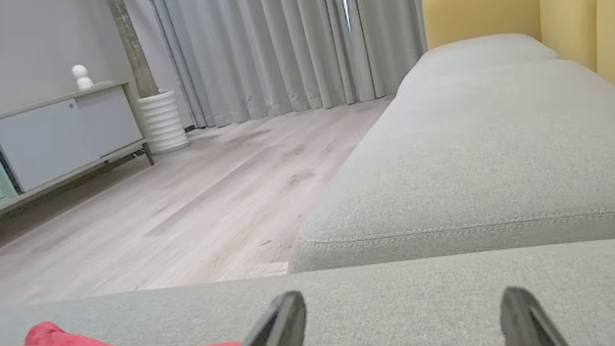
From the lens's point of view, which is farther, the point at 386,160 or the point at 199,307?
the point at 386,160

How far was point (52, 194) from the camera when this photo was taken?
3022 mm

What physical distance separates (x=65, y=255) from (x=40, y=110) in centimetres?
90.0

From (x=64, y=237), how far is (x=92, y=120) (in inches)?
33.40

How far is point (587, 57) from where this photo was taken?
1.414m

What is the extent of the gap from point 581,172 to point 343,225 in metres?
0.285

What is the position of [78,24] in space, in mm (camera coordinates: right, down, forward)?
(-1330, -852, 3340)

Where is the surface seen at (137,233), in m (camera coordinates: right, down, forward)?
(-0.630, 0.237, 1.947)

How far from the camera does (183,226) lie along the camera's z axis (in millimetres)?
1883

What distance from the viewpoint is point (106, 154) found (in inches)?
112.06

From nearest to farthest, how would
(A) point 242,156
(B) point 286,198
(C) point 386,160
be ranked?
(C) point 386,160, (B) point 286,198, (A) point 242,156

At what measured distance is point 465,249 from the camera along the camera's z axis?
1.692ft

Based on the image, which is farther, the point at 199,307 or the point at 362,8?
the point at 362,8

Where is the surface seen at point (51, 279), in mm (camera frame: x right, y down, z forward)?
(-829, 356, 1700)

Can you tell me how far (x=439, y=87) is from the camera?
122.2 cm

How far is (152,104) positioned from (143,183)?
773 millimetres

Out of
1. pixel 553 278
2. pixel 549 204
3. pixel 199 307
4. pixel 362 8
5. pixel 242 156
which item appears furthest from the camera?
pixel 362 8

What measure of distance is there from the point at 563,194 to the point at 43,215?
261.7 centimetres

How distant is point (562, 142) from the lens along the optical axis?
0.607 metres

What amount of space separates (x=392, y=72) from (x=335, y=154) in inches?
58.23

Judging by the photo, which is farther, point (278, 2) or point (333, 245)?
point (278, 2)

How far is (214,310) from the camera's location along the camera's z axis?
1.272 ft

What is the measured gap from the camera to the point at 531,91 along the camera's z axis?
934 mm
